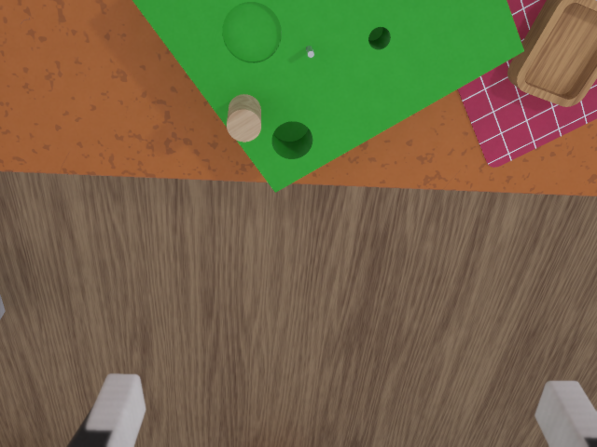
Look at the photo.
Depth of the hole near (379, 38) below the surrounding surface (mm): 26
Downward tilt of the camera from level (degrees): 57
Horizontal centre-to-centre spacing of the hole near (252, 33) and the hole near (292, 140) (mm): 83
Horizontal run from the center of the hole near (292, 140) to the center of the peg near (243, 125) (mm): 42
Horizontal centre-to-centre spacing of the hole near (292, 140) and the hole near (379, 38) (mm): 95
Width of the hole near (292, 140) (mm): 31
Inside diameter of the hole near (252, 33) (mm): 40
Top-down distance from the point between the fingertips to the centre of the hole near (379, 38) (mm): 66
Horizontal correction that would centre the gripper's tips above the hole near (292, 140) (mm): 70
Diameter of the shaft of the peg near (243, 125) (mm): 23
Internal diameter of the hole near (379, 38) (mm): 15
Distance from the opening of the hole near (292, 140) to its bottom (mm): 33
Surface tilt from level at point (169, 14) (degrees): 0
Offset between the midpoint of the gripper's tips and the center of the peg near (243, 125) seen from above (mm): 53
